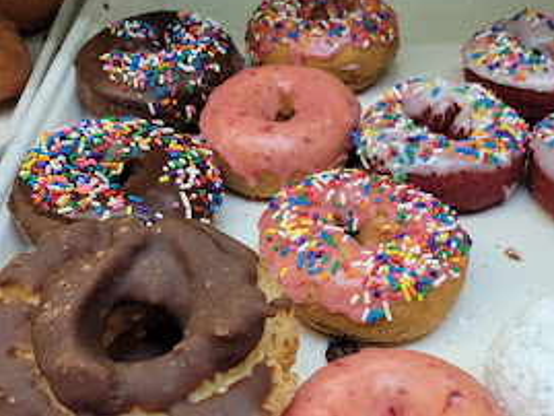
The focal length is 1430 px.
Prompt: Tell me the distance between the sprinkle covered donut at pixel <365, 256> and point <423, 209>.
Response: approximately 0.036m

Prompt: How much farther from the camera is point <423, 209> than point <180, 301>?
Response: approximately 0.088m

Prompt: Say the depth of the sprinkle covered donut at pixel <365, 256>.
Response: approximately 0.546m

